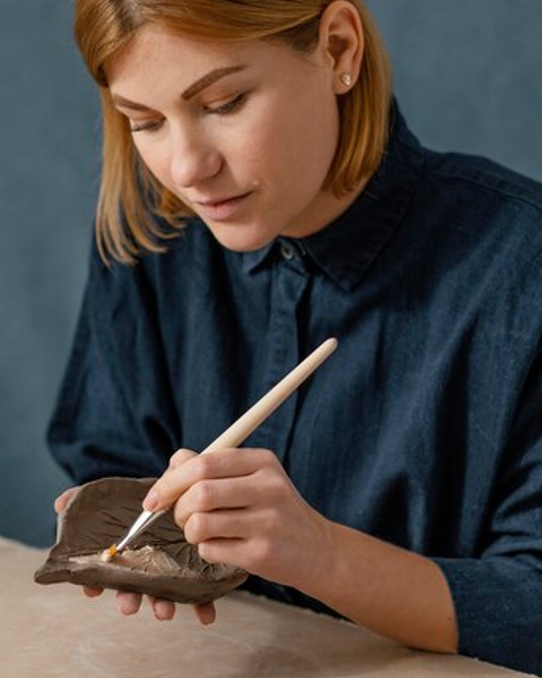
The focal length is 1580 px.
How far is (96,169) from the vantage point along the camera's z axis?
2800 mm

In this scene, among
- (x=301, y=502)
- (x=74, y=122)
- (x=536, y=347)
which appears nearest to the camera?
(x=301, y=502)

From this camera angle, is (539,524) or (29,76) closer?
(539,524)

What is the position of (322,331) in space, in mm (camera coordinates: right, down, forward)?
(53, -7, 1643)

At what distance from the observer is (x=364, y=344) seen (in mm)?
1608

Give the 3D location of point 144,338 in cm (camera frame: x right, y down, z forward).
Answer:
(-14, 0, 180)

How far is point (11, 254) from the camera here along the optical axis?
296 centimetres

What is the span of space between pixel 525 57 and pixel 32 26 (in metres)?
1.01

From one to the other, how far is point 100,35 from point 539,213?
18.7 inches

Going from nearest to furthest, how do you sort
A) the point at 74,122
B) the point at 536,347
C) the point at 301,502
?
the point at 301,502, the point at 536,347, the point at 74,122

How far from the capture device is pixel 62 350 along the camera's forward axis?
294 cm

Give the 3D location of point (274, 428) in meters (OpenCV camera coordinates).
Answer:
(0.00, 0.09, 1.66)

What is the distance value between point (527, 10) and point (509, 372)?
96cm

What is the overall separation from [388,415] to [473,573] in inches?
9.4

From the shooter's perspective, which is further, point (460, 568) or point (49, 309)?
point (49, 309)

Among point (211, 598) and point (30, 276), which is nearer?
point (211, 598)

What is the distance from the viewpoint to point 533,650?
142 centimetres

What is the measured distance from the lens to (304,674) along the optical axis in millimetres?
1269

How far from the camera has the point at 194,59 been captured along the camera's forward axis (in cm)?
138

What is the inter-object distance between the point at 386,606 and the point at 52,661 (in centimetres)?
28

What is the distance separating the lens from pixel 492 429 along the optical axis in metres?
1.52

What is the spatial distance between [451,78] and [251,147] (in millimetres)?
1046

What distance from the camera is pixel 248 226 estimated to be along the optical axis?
1.49 m
